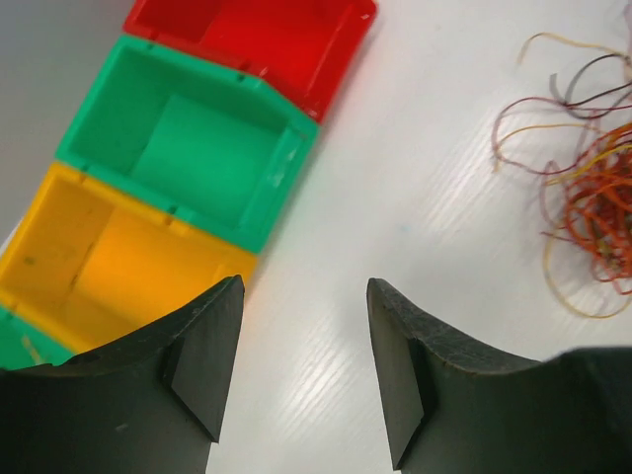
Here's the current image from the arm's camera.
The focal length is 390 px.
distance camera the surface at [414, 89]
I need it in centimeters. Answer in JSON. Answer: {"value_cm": 34.5}
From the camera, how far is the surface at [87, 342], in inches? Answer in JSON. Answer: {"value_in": 11.1}
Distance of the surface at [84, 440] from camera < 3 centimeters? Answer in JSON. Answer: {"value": false}
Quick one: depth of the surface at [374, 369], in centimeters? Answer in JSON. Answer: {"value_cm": 31.2}
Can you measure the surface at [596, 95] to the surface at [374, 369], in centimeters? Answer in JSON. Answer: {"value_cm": 28.8}
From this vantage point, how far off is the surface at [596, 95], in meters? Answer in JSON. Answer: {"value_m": 0.312}
